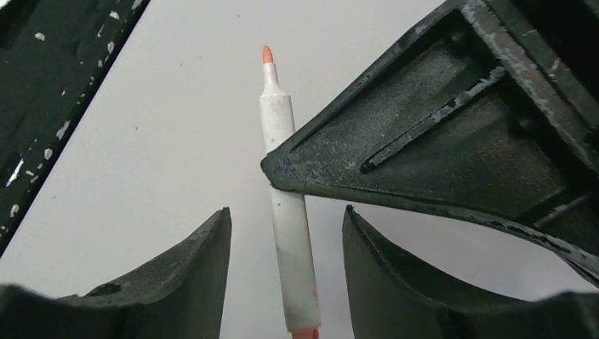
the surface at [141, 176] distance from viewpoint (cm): 21.0
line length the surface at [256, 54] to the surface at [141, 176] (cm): 10.3
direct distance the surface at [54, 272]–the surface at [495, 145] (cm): 21.9
